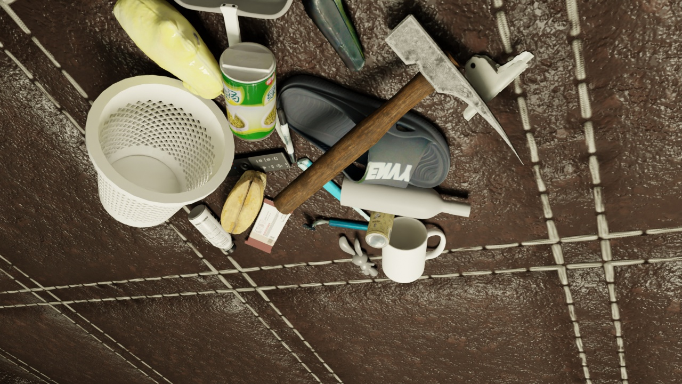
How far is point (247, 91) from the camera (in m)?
0.600
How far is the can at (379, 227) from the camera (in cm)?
78.6
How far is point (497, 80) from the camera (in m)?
0.565
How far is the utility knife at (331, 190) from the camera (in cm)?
81.1
